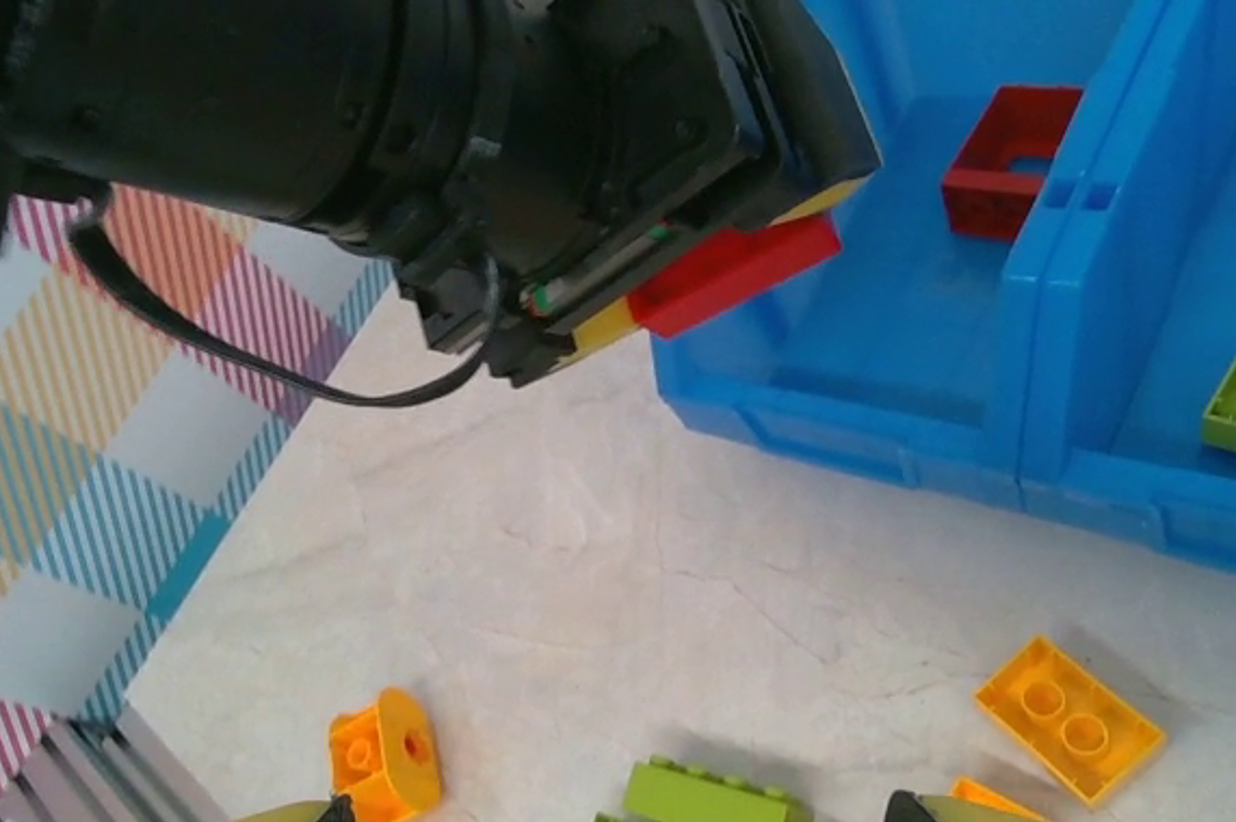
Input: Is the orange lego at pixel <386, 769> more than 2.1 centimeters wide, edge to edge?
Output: yes
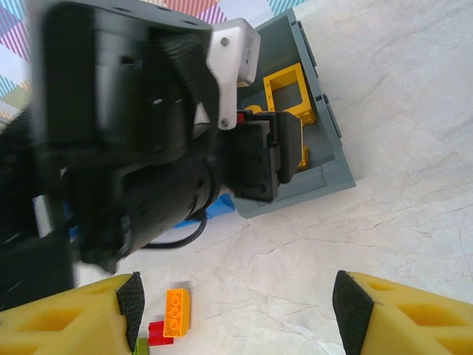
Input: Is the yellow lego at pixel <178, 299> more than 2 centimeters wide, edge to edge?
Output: yes
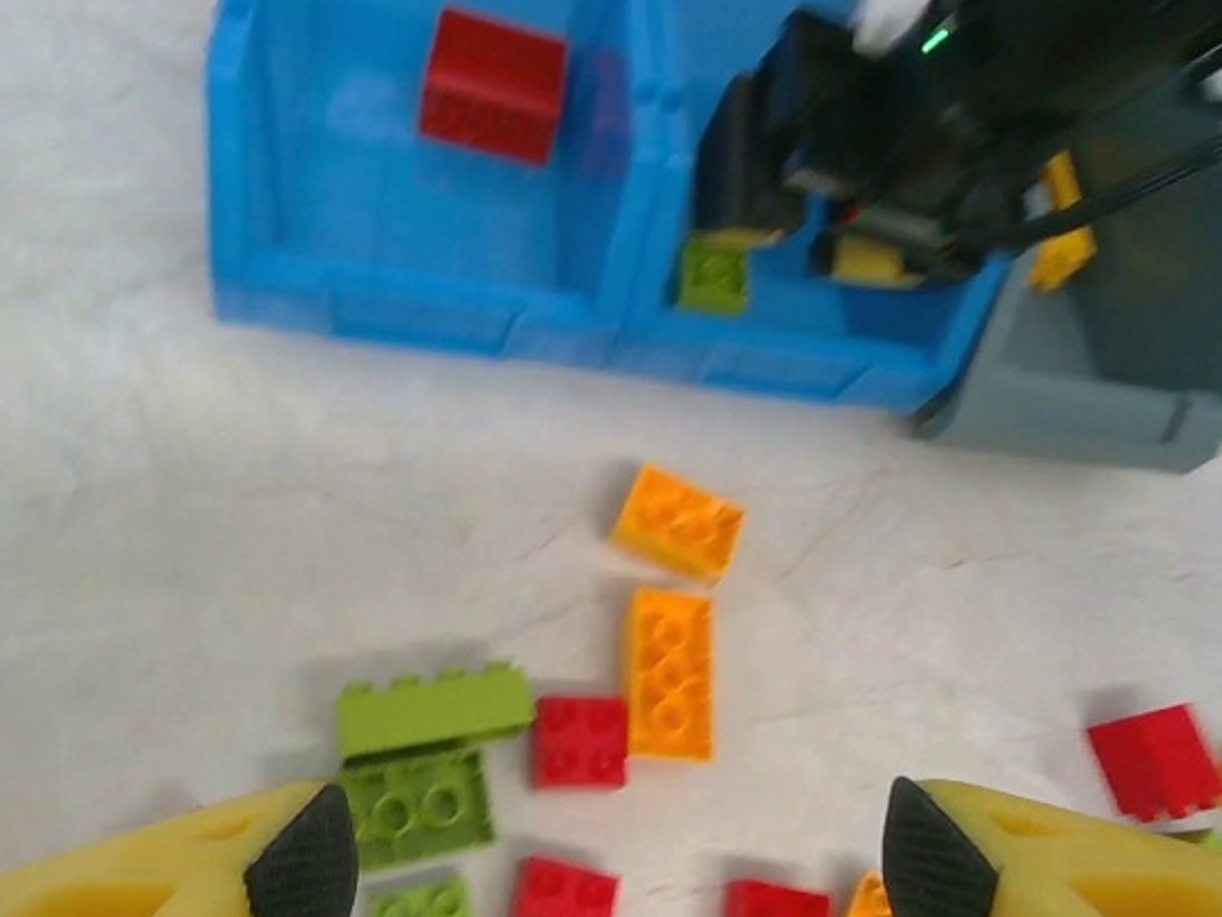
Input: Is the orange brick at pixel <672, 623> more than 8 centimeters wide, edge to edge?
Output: no
